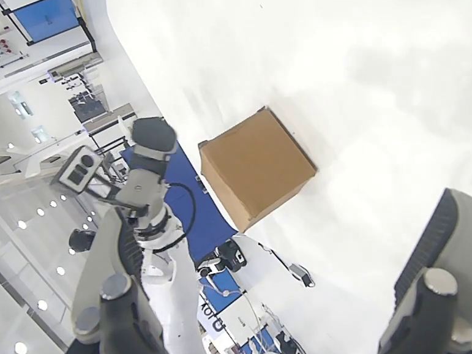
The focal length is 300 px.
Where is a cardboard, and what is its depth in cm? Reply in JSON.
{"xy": [253, 166], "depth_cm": 26.9}
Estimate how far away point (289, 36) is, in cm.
22.1
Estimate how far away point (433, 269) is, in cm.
7.7
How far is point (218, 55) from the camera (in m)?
0.33
